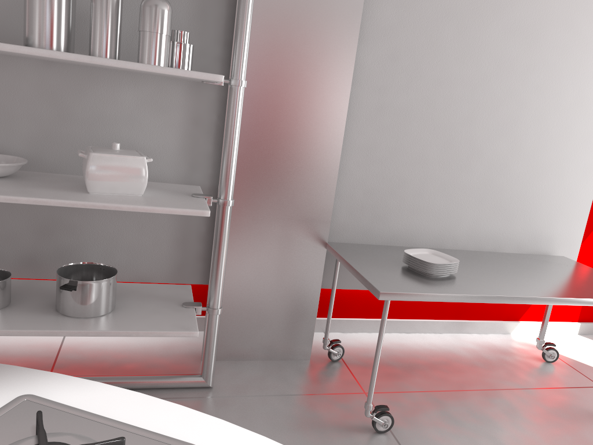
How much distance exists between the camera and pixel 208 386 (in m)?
2.44

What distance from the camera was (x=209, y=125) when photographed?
2474 mm

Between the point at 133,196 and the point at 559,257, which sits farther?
the point at 559,257

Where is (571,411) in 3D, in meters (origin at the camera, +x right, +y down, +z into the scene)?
(1.45, 0.99, 2.70)

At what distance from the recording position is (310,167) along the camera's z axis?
2.58 meters

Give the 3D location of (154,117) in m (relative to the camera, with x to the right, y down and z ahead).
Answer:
(-0.67, -0.49, 2.40)

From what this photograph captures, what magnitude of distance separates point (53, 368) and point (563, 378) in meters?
2.82

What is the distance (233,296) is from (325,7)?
4.85 feet

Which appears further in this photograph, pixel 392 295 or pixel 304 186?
pixel 304 186

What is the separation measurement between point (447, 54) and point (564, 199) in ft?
3.90

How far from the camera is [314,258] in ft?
8.89

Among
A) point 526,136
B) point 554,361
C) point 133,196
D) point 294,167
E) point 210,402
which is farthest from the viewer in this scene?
point 554,361

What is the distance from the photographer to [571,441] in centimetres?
242

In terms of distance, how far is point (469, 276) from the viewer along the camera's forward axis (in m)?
2.45

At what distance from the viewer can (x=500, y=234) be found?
3.05 meters

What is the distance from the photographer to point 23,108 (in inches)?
88.8

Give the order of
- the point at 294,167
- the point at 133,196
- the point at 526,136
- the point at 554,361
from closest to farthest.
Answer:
the point at 133,196, the point at 294,167, the point at 526,136, the point at 554,361

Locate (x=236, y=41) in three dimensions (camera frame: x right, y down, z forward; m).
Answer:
(-0.24, -0.74, 2.09)

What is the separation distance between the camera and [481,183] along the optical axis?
2.94m

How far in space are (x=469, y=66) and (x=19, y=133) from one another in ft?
7.36

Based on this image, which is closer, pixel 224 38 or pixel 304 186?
pixel 224 38

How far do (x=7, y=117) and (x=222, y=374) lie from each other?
5.10 feet

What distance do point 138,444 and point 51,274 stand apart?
2005mm
